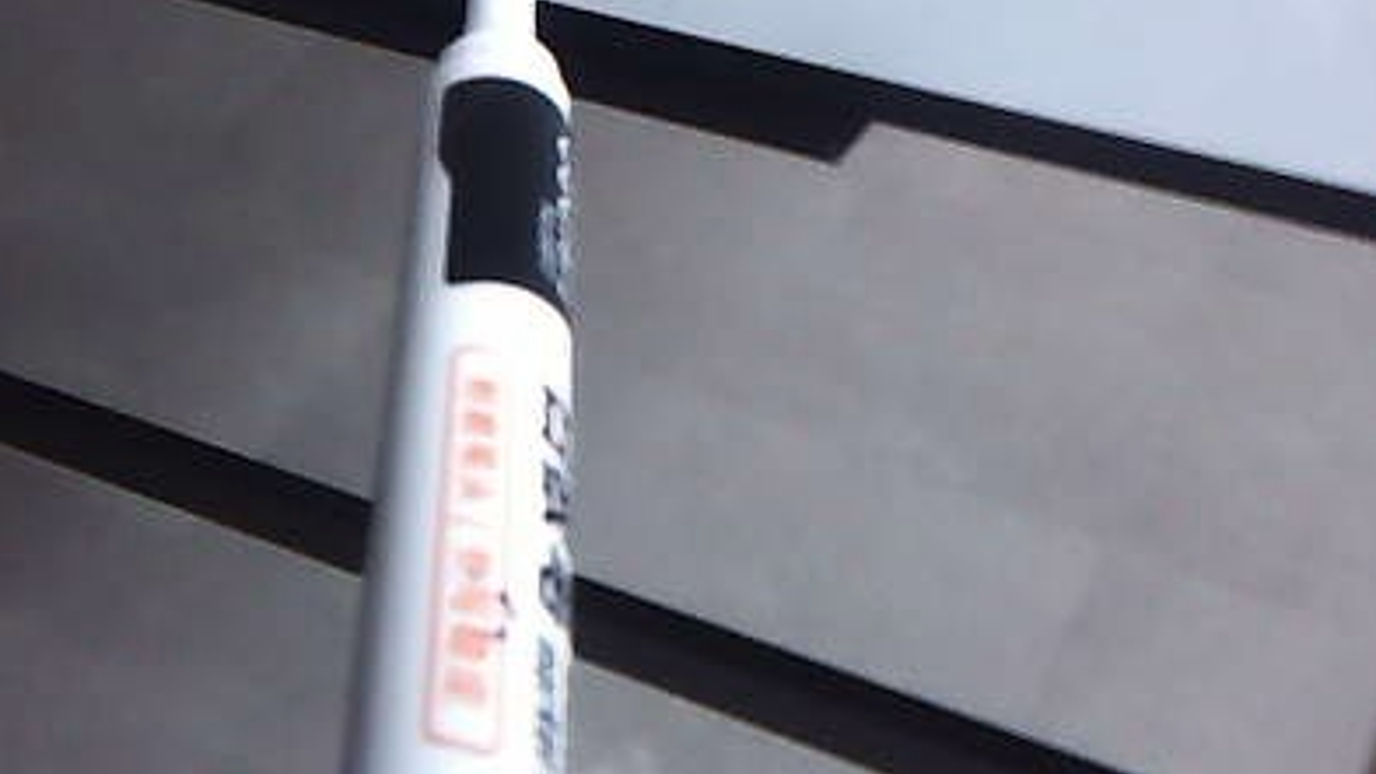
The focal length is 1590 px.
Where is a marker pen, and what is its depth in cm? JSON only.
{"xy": [456, 744], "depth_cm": 9.3}
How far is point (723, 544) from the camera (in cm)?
124.3
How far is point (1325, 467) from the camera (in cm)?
126.8
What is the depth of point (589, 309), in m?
1.441
